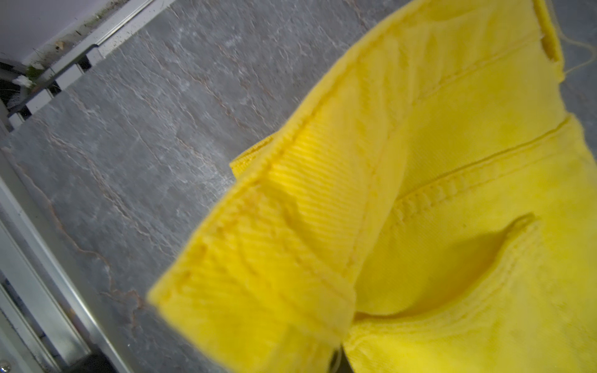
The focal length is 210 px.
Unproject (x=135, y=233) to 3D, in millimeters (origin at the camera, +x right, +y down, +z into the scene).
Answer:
(-112, 32, 142)

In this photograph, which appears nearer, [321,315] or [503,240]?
[321,315]

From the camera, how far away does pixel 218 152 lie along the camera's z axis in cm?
13.3

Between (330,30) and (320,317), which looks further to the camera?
(330,30)

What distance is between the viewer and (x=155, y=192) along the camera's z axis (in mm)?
139

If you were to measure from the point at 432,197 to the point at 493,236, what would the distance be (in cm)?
3.4

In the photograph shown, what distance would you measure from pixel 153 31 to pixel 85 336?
8.09 inches

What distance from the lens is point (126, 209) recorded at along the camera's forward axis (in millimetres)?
141

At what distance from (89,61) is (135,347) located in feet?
0.63

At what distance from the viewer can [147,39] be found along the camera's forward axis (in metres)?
0.13

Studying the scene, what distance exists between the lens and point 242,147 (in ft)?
0.43

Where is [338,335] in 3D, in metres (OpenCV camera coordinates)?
(0.013, 0.049, 0.072)

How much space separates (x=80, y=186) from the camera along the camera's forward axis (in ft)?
0.46

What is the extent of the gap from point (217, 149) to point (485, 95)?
14.7 centimetres

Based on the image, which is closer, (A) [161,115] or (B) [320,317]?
(B) [320,317]

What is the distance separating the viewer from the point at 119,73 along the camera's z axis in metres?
0.13

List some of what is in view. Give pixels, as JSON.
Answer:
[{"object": "waistband", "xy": [291, 207]}]

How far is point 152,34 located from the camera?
0.13m
